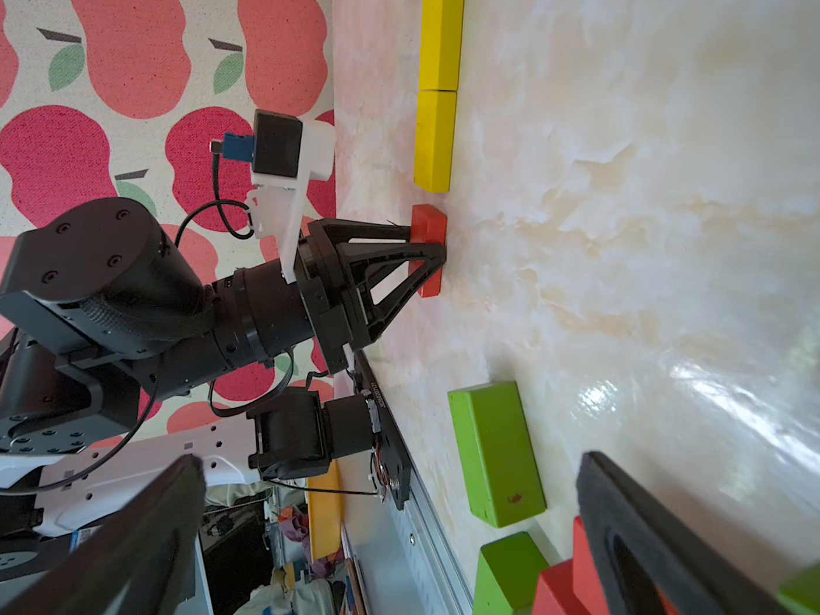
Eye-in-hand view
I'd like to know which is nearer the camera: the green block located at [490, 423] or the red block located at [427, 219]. green block
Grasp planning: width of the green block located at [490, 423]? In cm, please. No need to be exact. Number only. 4
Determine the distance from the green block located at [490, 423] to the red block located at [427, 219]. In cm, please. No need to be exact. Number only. 13
